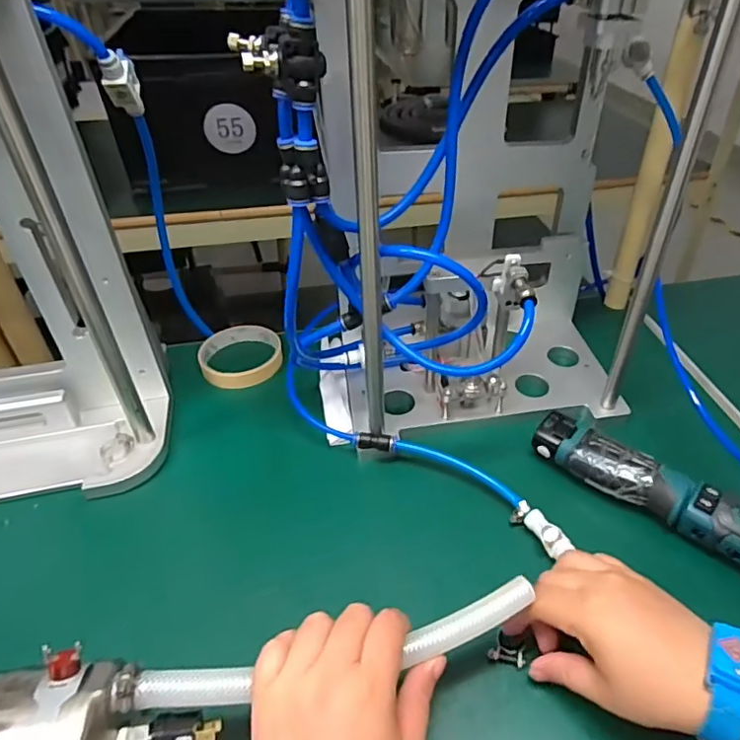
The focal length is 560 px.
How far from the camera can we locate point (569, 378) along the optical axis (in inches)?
22.41

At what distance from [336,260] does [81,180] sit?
189mm

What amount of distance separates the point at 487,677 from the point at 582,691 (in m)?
0.065

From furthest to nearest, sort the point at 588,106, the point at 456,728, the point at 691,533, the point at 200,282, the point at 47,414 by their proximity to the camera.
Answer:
1. the point at 200,282
2. the point at 47,414
3. the point at 588,106
4. the point at 691,533
5. the point at 456,728

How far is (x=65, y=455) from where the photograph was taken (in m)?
0.528

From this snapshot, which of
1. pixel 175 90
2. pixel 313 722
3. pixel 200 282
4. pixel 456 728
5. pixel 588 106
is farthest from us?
pixel 200 282

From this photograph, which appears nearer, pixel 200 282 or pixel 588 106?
pixel 588 106

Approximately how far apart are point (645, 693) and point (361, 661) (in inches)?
6.22

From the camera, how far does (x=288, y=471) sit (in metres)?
0.525

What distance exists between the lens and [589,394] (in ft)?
1.790

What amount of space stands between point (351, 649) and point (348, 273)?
0.257 meters

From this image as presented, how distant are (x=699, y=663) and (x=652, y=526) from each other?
0.161 m

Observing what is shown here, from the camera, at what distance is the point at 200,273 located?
57.50 inches

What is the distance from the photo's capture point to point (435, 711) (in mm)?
364

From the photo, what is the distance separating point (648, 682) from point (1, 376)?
0.537 meters

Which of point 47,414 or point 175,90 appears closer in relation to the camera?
point 47,414

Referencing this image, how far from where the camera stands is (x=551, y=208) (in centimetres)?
53.9

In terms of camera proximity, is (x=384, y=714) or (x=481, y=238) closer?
(x=384, y=714)

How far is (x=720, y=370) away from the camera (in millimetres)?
588

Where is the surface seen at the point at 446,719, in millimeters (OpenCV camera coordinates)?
(51, 219, 361)

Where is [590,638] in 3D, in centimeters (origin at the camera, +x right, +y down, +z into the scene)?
(13.1, 15.6, 32.2)

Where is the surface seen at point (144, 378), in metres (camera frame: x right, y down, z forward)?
(-0.200, 0.005, 0.537)

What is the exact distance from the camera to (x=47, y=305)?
479mm
